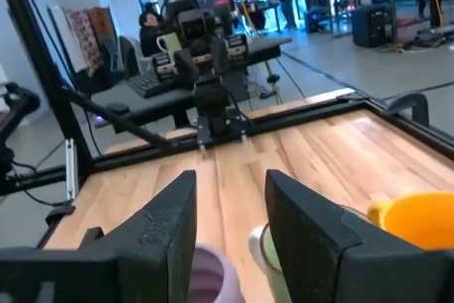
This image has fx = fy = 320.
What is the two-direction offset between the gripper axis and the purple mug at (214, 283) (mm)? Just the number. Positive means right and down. -2, +162
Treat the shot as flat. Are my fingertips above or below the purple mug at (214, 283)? above
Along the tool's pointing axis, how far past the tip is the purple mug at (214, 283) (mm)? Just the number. 111
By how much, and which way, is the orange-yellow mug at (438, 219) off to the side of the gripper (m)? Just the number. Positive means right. +0.184
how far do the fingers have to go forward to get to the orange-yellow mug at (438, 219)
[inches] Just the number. 4.9
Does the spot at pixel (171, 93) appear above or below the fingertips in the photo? above
